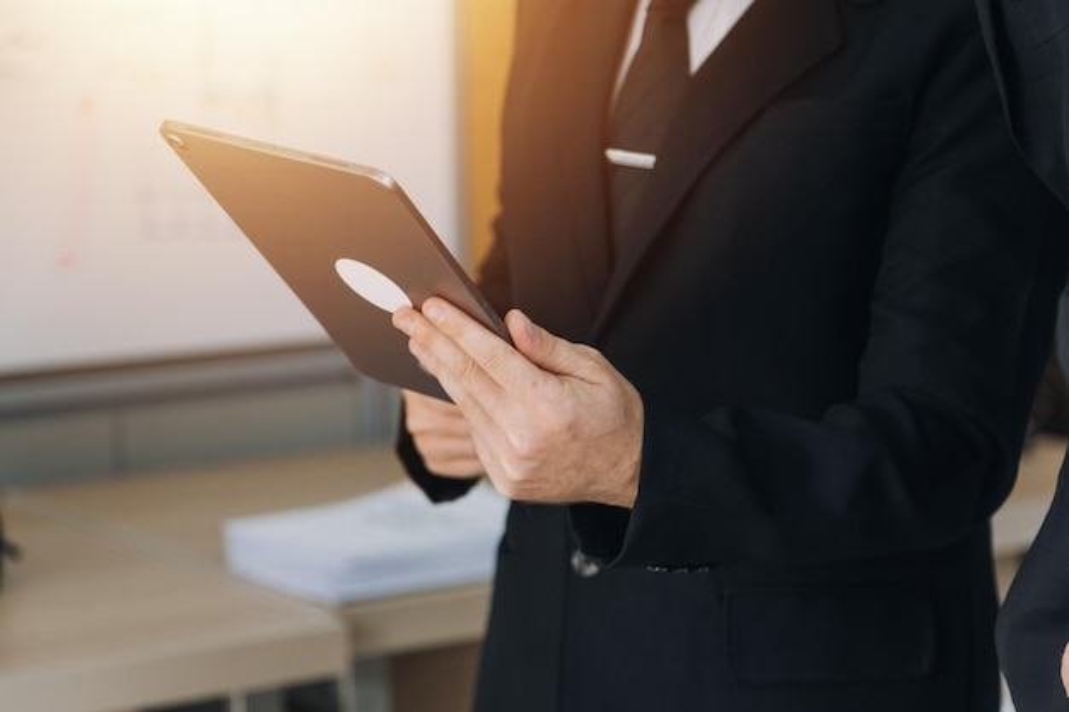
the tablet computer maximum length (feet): 0.8
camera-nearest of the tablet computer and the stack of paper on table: tablet computer
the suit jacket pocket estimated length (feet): 0.5
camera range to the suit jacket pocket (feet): 6.0
